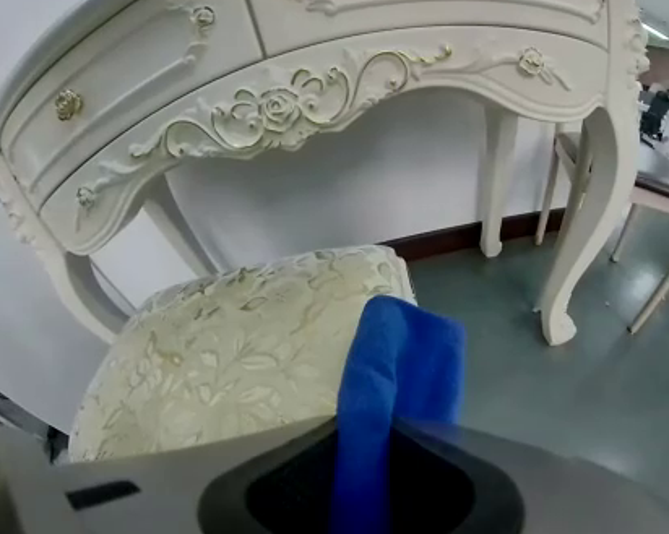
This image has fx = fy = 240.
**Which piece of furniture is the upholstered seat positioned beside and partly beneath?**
The white carved table

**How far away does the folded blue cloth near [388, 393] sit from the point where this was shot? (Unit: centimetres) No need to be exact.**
9 cm

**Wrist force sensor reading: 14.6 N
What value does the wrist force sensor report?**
14.6 N

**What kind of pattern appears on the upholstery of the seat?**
A floral and leaf pattern

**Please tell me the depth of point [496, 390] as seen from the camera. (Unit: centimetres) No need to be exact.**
44 cm

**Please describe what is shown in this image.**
A gripper holds a blue cloth in front of a cream upholstered seat and an ornate white table with drawers, in a room with a grey floor.

